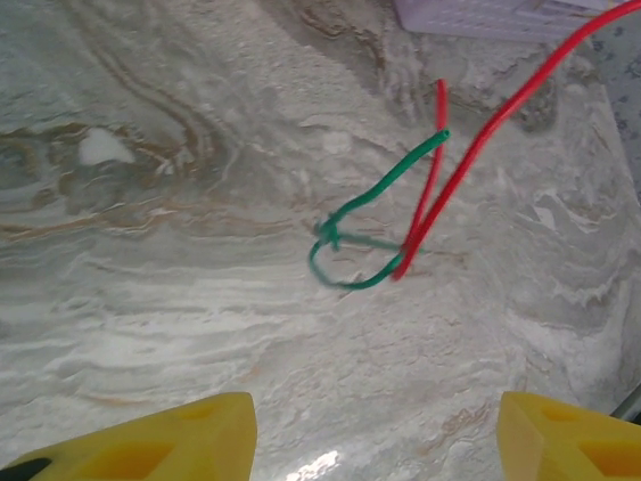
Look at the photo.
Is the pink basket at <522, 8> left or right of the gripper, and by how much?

right by 11.6 cm

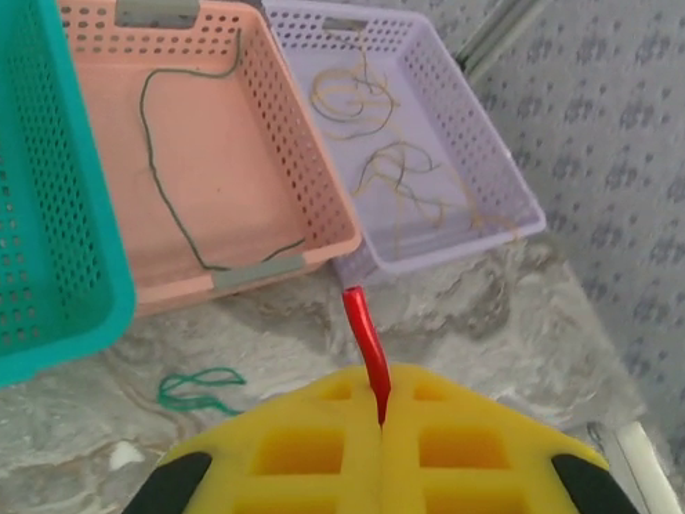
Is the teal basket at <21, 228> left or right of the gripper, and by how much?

left by 28.2 cm

